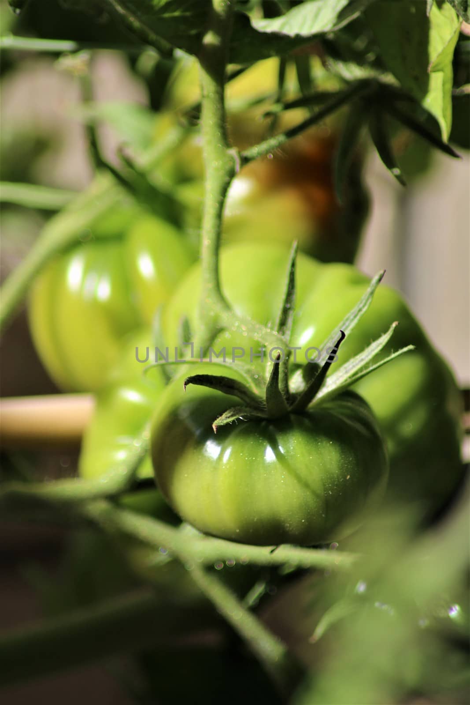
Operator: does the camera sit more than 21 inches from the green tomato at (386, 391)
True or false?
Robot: False.
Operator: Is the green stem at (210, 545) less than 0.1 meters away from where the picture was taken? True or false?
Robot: False.
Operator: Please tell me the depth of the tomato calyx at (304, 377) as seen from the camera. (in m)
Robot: 0.221 meters.
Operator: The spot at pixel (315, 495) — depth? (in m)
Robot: 0.210 meters.
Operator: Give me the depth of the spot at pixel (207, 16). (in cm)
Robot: 22.6 centimeters.
